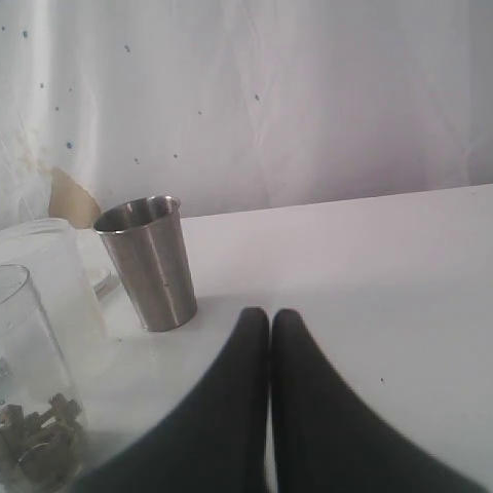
**Question:** which way to nudge the arm for the measuring cup located at (41,245), left or right
Tell me briefly.
**Answer:** Looks like left.

**Question:** Give the along-axis distance from the fingertip plane to the tall tapered stainless steel tumbler. Tell me briefly.
**Answer:** Around 33.3 centimetres to go.

**Question:** Is the tool tip left of the tall tapered stainless steel tumbler? Write 1 for yes and 0 for no.
**Answer:** 0

